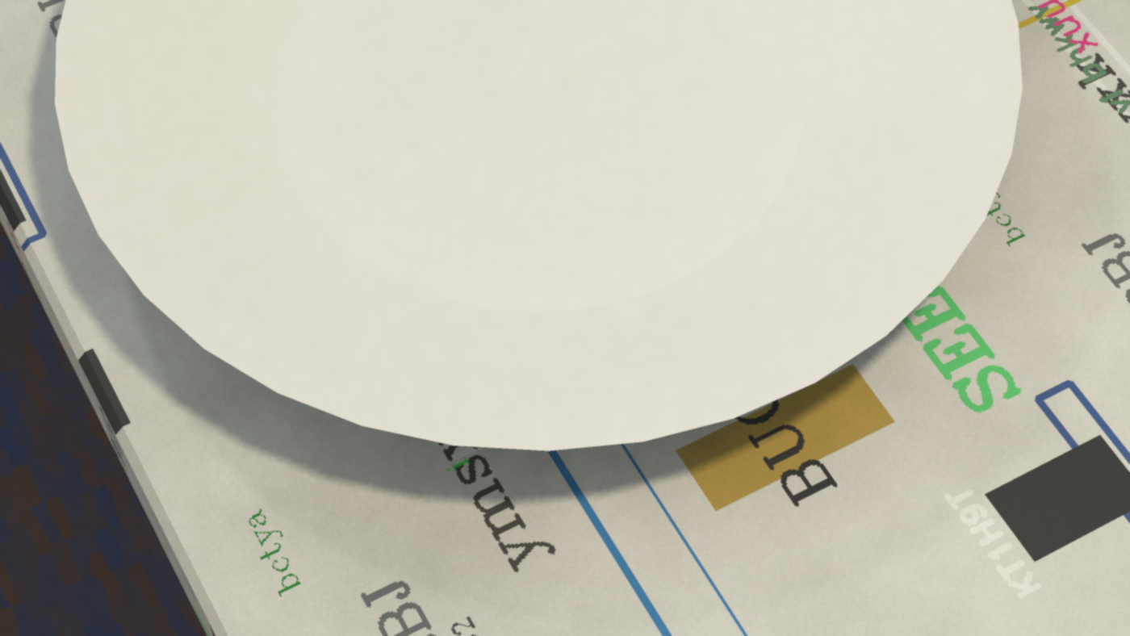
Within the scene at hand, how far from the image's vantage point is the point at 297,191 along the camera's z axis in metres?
0.481

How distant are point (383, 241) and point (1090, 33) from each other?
178mm

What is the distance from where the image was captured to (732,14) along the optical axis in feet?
1.672

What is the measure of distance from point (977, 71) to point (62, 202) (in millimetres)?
208

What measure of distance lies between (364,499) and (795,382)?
92 millimetres

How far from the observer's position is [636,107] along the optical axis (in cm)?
49.4

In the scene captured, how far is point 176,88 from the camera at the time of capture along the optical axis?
0.486 m

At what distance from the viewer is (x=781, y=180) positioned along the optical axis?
19.02 inches

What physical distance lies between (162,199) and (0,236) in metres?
1.186

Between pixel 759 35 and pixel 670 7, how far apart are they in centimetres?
2.3

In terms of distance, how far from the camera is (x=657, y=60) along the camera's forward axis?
502 mm

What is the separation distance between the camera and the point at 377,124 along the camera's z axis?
1.612 ft

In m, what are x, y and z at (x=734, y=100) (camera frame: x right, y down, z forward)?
(0.039, -0.050, 0.495)

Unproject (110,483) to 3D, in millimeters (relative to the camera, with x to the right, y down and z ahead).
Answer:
(-316, 115, 1487)

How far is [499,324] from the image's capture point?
1.508ft

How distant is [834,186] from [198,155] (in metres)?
0.142

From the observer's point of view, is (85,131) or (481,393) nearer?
(481,393)

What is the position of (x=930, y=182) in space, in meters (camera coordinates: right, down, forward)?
(0.079, -0.030, 0.465)

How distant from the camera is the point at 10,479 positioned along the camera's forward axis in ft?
4.884

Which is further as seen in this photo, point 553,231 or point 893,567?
point 553,231
